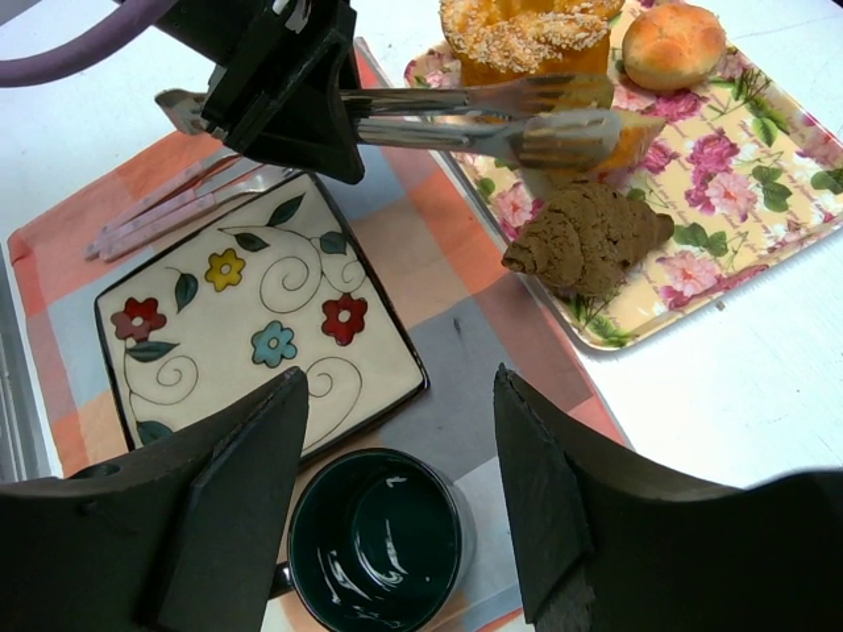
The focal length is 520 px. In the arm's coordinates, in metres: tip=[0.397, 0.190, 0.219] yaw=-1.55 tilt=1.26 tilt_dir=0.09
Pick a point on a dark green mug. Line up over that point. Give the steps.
Dark green mug: pixel (382, 527)
Spot straight below the gripper: (470, 459)
Offset right in the image ≈ -0.053 m
Offset up in the image ≈ -0.042 m
Image right, in the arm's axes = (cos(yaw), sin(yaw)) = (cos(-1.55), sin(-1.55)) = (0.021, -1.000)
Image up, in the arm's axes = (-sin(yaw), cos(yaw)) = (1.000, 0.021)
Move = offset right × image right + offset up × image up = -0.053 × (0.021, -1.000) + (-0.042) × (1.000, 0.021) = (-0.043, 0.052) m
Goal = tip + move = (0.397, 0.190) + (-0.043, 0.052) = (0.354, 0.242) m
Length of the move = √((-0.043)² + 0.052²) = 0.067 m
Lined up to begin with (within 0.02 m)? 0.067 ≥ 0.02, so no
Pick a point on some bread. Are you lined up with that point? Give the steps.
Bread: pixel (675, 42)
Spot straight below the gripper: (470, 459)
Offset right in the image ≈ 0.154 m
Offset up in the image ≈ 0.272 m
Image right, in the arm's axes = (cos(yaw), sin(yaw)) = (cos(-1.55), sin(-1.55)) = (0.021, -1.000)
Image up, in the arm's axes = (-sin(yaw), cos(yaw)) = (1.000, 0.021)
Move = offset right × image right + offset up × image up = 0.154 × (0.021, -1.000) + 0.272 × (1.000, 0.021) = (0.275, -0.148) m
Goal = tip + move = (0.397, 0.190) + (0.275, -0.148) = (0.672, 0.042) m
Length of the move = √(0.275² + (-0.148)²) = 0.312 m
Lined up (within 0.02 m)? 0.312 ≥ 0.02, so no
